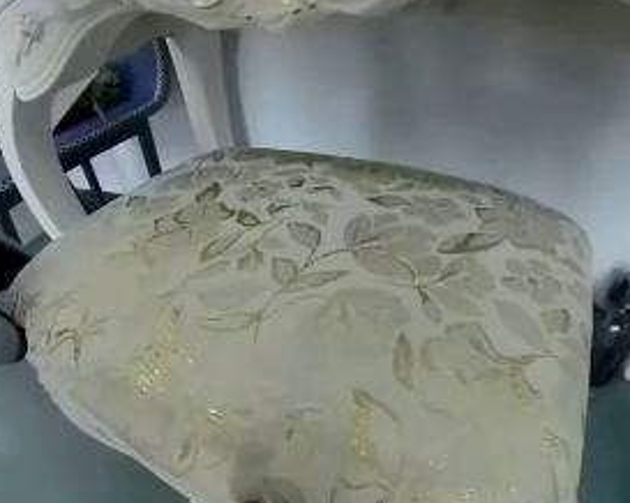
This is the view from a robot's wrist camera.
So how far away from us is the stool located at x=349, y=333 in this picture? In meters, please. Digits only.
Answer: 0.104
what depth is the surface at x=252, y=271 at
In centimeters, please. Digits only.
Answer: 13.2
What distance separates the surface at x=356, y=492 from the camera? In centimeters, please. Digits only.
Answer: 7.1
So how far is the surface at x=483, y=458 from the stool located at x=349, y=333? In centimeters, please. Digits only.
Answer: 5.4
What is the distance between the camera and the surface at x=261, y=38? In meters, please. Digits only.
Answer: 0.654
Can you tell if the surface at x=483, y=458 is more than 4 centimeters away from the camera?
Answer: yes
